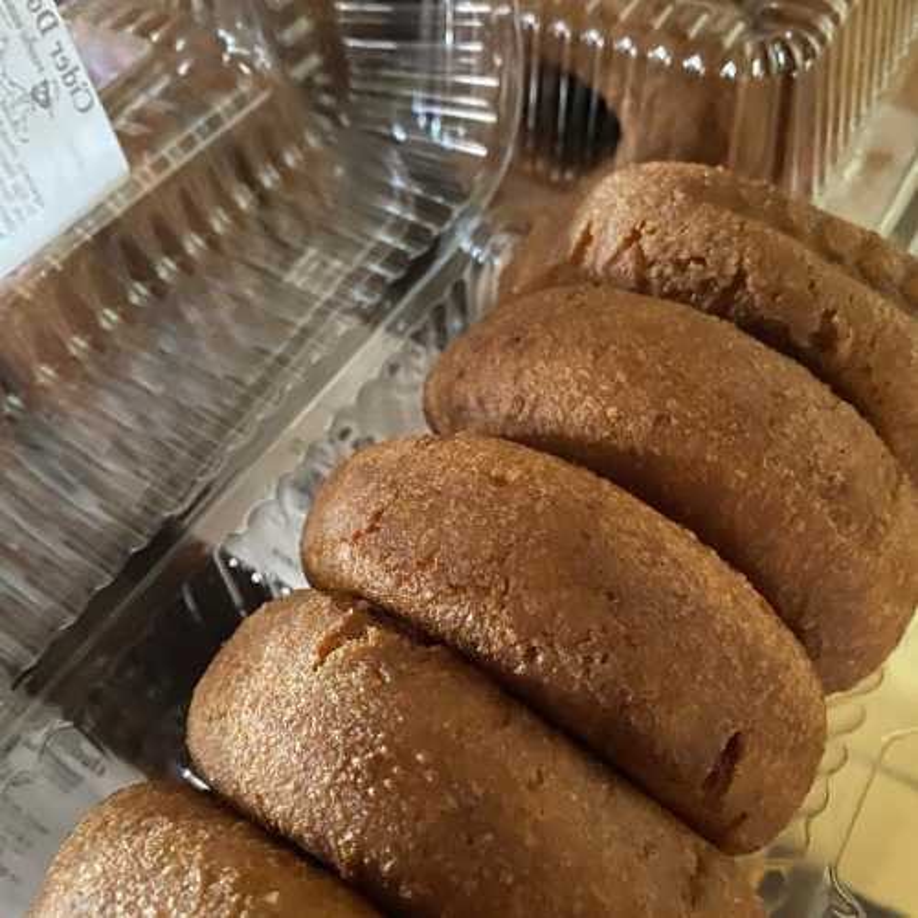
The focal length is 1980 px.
1. How long is the brown round pastry @ (586, 617) in actual size? Roughly is fine. Reply in plain English.
Roughly 75 millimeters.
2. how far away is the brown round pastry @ (586, 617) from the camera in this shot
Roughly is fine. Reply in plain English.
The camera is 261 millimeters from the brown round pastry @ (586, 617).
